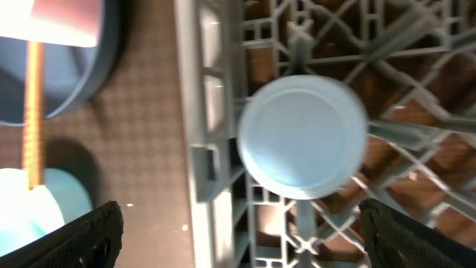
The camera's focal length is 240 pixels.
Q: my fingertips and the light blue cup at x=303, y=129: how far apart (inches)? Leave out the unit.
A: 1.9
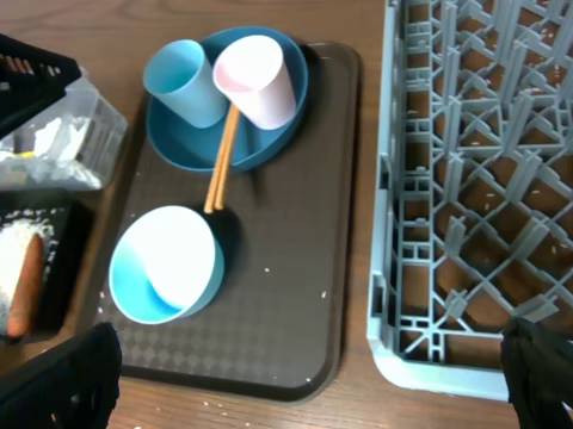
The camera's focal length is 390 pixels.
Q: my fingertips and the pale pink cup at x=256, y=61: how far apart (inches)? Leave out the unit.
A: 15.2
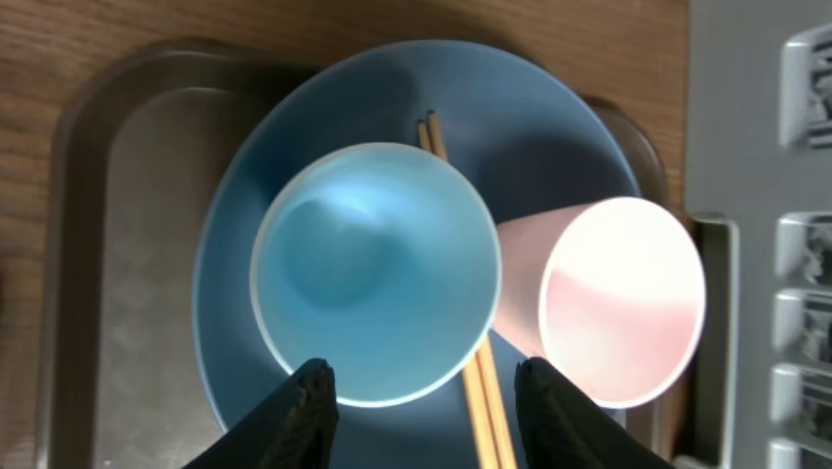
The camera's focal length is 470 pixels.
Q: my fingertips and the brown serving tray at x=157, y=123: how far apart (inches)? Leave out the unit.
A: 6.5
